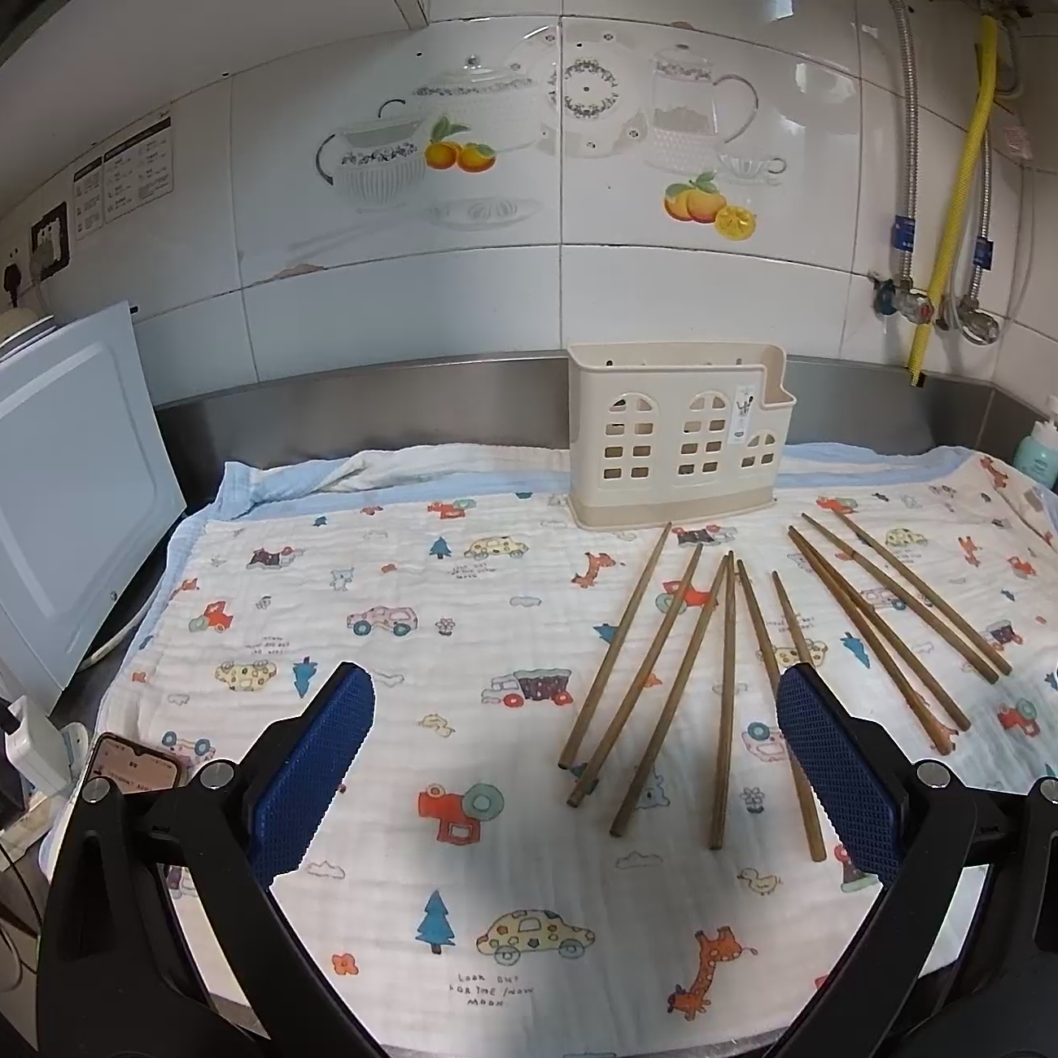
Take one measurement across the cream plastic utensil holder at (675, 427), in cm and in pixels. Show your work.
Actual span ≈ 15.6 cm
Edges: (681, 342), (683, 522)
Span in pixels = √((683 − 681)² + (522 − 342)²) = 180 px
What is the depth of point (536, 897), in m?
0.185
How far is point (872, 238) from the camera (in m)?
0.433
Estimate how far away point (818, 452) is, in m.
0.541
